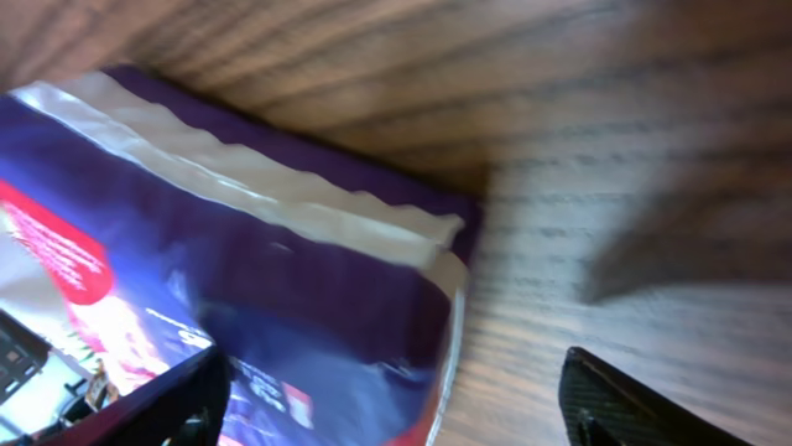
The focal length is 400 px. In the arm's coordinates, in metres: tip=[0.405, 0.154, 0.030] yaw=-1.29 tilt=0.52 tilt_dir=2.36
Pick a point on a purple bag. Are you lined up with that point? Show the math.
Purple bag: at (218, 234)
Going straight down, the gripper lands at: (391, 368)
Gap right in the image ~ -0.035 m
Gap up in the image ~ 0.033 m
Image right, in the arm's axes = (cos(yaw), sin(yaw)) = (cos(-1.29), sin(-1.29)) = (0.277, -0.961)
Image up, in the arm's axes = (-sin(yaw), cos(yaw)) = (0.961, 0.277)
Move = gap right * image right + gap up * image up = -0.035 * (0.277, -0.961) + 0.033 * (0.961, 0.277) = (0.022, 0.043) m
New position = tip + move = (0.405, 0.154) + (0.022, 0.043) = (0.427, 0.197) m
Length of the move = sqrt(0.022**2 + 0.043**2) = 0.048 m
Lined up (within 0.02 m)? 0.048 >= 0.02, so no
